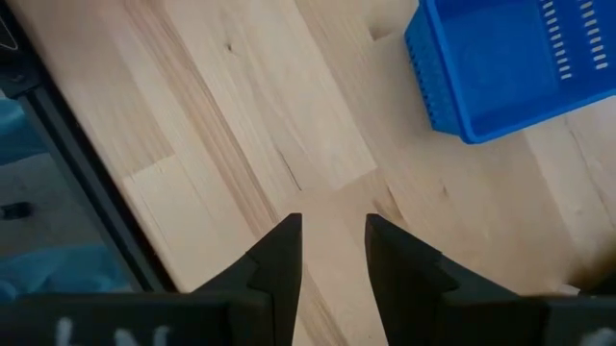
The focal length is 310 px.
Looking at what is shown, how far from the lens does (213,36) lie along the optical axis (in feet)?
0.802

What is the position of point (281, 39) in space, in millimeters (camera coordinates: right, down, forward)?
(-21, -109, 252)

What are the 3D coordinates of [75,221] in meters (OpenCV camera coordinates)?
(-0.621, 0.127, 0.828)

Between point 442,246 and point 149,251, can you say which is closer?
point 149,251

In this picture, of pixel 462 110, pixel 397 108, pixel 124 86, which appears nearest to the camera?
pixel 462 110

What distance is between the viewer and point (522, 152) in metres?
0.288

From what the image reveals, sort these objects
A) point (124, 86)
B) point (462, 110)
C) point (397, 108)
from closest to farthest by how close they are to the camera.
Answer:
point (462, 110)
point (124, 86)
point (397, 108)

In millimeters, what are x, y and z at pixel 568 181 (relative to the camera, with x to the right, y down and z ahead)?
(250, 7, 295)

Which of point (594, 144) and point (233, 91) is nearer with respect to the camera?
point (233, 91)

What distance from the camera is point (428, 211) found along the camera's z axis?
27.5 cm

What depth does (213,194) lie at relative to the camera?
24.8 cm

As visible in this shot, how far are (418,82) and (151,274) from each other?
0.268 m

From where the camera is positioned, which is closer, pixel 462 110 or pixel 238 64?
pixel 462 110

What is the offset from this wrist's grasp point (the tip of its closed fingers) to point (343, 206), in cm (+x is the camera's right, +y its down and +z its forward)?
(2.0, 0.8, 15.5)

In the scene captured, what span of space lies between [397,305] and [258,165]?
18.9cm

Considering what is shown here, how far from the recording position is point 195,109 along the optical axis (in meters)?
0.245

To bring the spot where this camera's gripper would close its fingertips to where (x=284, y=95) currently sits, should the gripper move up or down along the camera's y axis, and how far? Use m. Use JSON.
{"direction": "up", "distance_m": 0.083}

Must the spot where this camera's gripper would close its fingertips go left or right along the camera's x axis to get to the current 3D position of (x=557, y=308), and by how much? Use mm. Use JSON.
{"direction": "right", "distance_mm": 18}

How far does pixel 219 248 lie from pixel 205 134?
9.2 centimetres

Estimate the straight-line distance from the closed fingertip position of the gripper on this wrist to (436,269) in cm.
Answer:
4.7

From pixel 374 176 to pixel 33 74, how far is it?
0.885 ft

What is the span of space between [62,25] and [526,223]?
42.2 centimetres

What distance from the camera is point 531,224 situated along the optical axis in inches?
11.43

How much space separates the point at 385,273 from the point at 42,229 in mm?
1038

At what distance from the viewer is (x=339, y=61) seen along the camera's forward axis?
0.260 metres

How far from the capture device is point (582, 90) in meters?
0.248

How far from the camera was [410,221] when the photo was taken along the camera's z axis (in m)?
0.273
